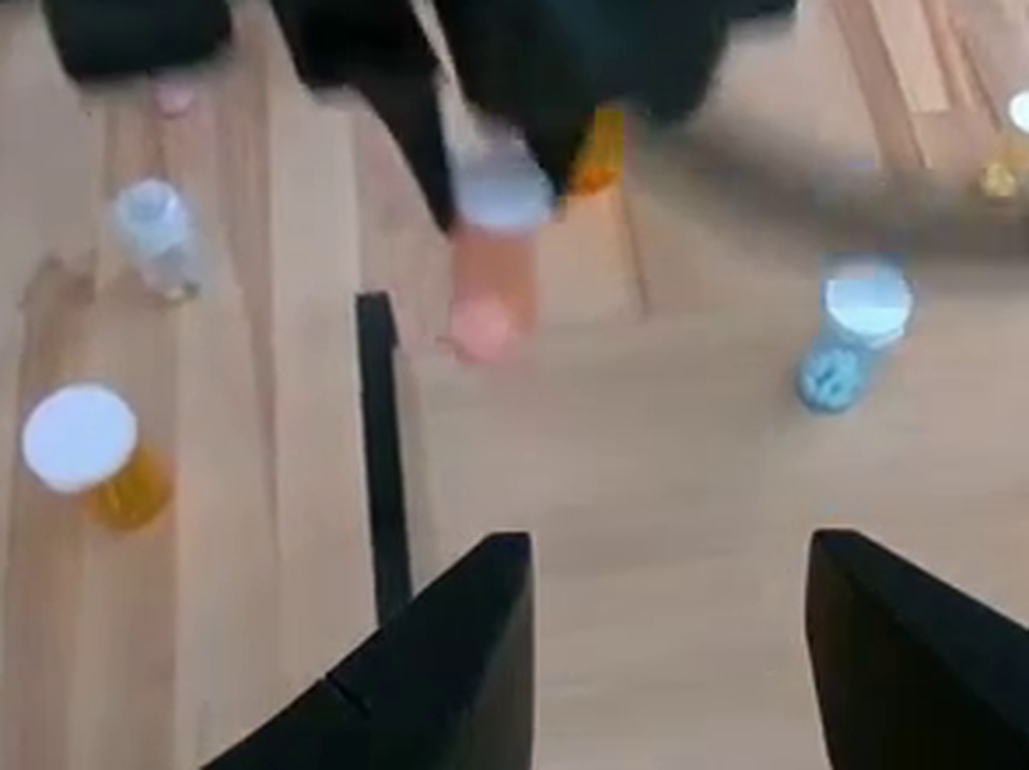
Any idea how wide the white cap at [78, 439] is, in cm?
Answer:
Approximately 4.6cm.
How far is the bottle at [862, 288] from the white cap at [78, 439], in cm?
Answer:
Approximately 32.6cm.
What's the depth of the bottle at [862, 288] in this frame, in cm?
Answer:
Approximately 34.3cm.
